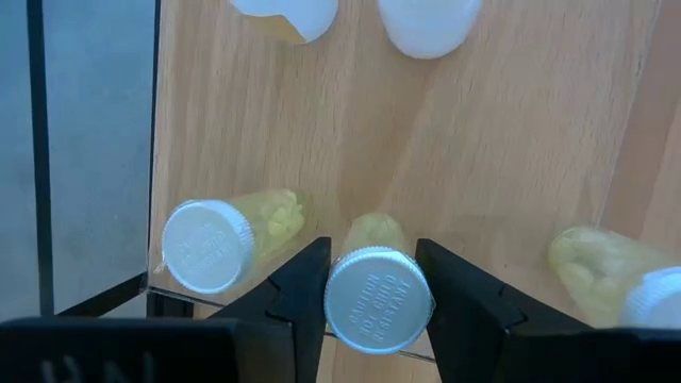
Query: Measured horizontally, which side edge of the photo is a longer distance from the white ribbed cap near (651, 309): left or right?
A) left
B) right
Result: A)
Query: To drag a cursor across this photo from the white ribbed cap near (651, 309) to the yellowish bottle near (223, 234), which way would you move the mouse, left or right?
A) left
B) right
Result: A)
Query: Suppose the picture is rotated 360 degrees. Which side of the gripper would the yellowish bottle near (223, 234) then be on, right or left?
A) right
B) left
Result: B)
